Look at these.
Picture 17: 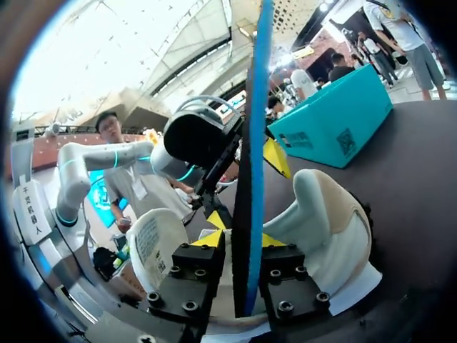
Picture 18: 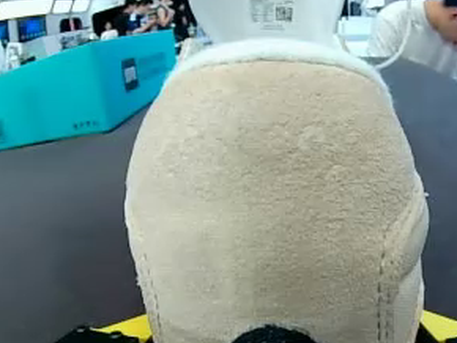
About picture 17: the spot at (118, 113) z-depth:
374.1 cm.
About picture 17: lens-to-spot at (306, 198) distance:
9.8 cm.
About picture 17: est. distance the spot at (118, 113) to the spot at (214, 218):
599.7 cm.
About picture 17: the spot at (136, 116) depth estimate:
454.7 cm.
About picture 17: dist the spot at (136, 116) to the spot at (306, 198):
643.2 cm.
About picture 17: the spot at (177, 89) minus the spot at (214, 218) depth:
496.2 cm.
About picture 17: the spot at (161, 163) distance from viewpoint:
34.4 cm.
